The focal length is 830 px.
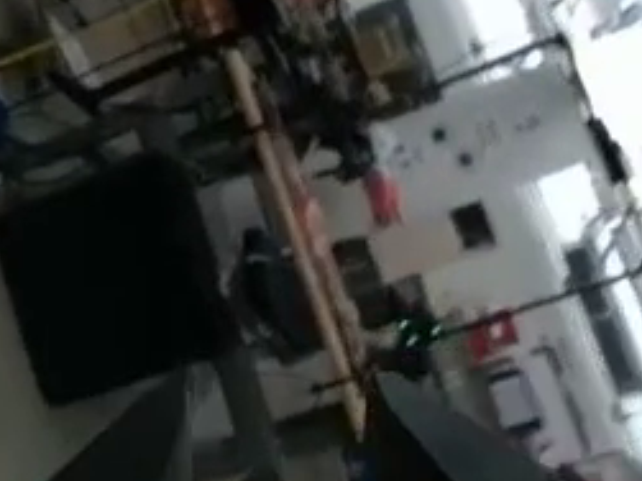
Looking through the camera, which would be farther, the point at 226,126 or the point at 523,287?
the point at 523,287

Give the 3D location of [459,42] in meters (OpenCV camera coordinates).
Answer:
(0.600, -0.891, 3.939)

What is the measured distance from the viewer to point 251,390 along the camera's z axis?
8.418ft

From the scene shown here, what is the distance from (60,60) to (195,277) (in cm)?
123.7

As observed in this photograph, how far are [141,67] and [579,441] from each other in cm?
251.4

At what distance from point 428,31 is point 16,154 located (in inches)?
83.57

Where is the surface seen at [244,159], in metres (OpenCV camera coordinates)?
(-0.281, -0.285, 2.971)

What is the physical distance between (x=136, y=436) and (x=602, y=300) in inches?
158.22

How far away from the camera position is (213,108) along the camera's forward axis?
9.077ft

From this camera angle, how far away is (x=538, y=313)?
3.933 meters

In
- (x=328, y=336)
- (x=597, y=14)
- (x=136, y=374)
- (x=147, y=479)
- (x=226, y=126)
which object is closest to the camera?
(x=147, y=479)

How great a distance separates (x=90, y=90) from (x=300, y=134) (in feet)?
2.580

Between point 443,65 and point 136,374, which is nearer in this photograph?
point 136,374

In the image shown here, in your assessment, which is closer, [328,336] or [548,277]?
[328,336]

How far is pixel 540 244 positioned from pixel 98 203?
226.5 centimetres

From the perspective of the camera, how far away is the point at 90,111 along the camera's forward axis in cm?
303.0

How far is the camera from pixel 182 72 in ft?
9.559

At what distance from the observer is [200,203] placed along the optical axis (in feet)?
7.807

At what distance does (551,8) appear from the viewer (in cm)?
391.8

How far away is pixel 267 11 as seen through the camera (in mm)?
3023

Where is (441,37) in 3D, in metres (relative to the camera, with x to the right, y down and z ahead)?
(0.522, -0.918, 3.941)

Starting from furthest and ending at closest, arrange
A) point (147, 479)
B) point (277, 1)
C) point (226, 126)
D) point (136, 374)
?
1. point (277, 1)
2. point (226, 126)
3. point (136, 374)
4. point (147, 479)

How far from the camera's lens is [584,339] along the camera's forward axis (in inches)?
153.85
